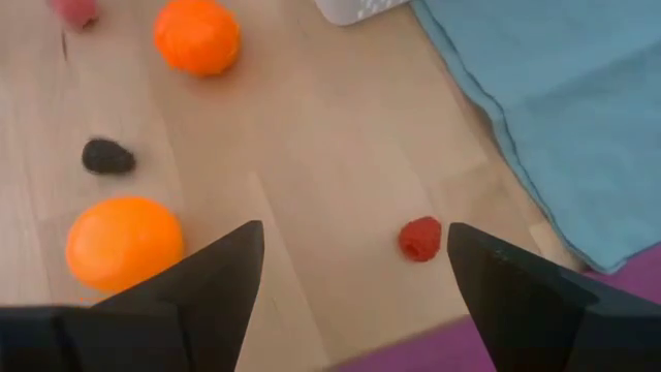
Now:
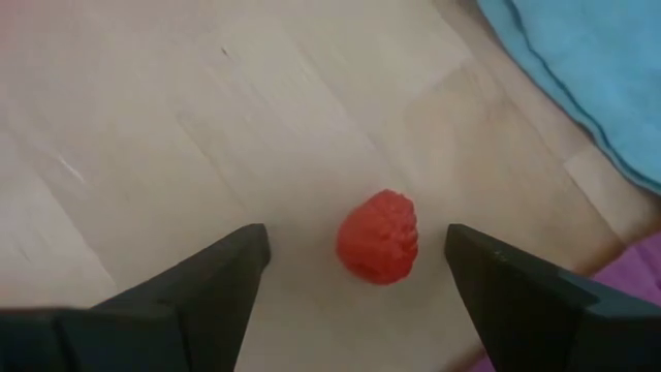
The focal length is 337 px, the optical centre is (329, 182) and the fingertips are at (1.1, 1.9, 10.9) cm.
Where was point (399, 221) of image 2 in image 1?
[433, 230]
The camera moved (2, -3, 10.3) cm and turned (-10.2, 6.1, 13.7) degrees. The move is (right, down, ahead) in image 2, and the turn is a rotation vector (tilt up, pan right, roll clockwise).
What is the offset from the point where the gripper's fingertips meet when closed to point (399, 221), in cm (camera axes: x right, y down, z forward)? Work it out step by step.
In image 1: (433, 230)
Lens distortion: small
Corrected for the turn = (433, 230) rotated by (10.2, -6.1, -13.7) degrees = (396, 149)
Parallax in y = 149 - 221 = -72 px
Pixels from centre = 149 - 182 = -33 px
Depth = (focal length × move down - pixels from centre × move ahead) / parallax = (337 × (-3) - (-33) × 10.3) / (-72) = (-1011 - (-339.9)) / (-72) = -671.1 / (-72) = 9.3 cm
Right of the camera = (x - centre x) × depth / focal length = (399 - 329) × 9.3 / 337 = 1.9 cm
Down from the camera = (y - centre y) × depth / focal length = (221 - 182) × 9.3 / 337 = 1.1 cm
Offset = (right, down, depth) - fingertips = (1.9, 1.1, 9.3) - (1.1, 1.9, 10.9) = (0.8, -0.8, -1.6) cm
Between the fingers? maybe
